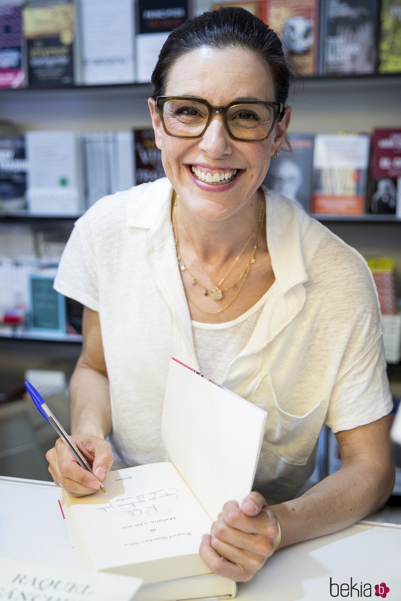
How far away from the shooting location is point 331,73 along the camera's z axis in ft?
6.55

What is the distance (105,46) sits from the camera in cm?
219

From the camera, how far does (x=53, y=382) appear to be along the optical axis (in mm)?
2432

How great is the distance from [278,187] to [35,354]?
143cm

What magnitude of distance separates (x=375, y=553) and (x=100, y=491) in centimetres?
40

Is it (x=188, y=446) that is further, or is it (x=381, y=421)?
(x=381, y=421)

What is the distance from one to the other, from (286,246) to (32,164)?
59.5 inches

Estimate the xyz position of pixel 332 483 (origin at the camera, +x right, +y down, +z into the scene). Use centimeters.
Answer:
(22, 30, 96)

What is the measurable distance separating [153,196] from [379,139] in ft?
3.62

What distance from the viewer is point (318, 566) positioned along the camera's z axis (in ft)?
2.60

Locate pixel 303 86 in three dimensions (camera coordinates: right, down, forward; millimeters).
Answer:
(329, -680, 1859)

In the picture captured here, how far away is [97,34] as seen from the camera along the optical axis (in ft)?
7.18

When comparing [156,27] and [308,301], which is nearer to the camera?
[308,301]

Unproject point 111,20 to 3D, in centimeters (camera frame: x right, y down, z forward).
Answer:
(-33, -104, 216)

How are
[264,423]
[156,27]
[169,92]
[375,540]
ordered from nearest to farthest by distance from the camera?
[264,423], [375,540], [169,92], [156,27]

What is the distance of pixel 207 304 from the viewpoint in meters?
1.20

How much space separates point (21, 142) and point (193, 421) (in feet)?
6.09

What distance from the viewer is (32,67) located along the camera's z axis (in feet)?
7.55

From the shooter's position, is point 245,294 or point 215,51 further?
point 245,294

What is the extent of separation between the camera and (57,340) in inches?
94.4

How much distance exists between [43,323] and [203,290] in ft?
4.63

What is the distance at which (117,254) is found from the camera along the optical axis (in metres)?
1.24

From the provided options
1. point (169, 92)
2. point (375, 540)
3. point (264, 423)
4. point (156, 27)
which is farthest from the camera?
point (156, 27)
